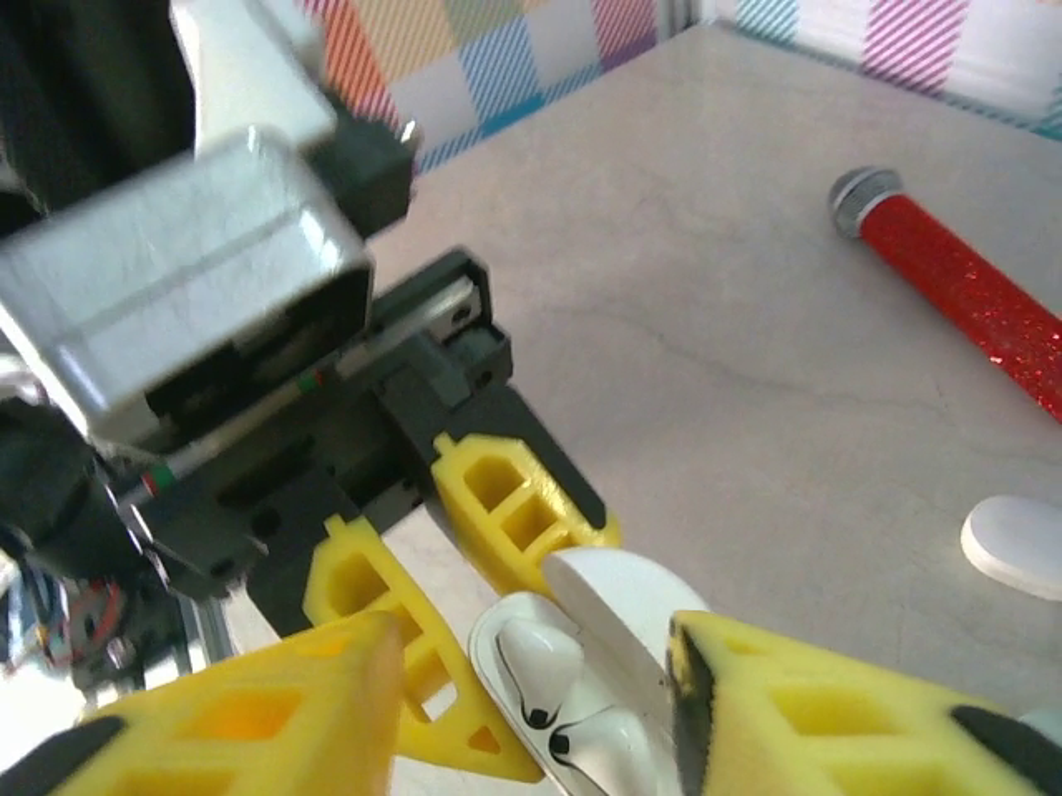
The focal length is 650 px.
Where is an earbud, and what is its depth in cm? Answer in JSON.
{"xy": [540, 654], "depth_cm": 11.8}
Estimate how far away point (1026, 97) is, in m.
0.528
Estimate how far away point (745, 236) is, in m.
0.520
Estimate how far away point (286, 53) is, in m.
0.096
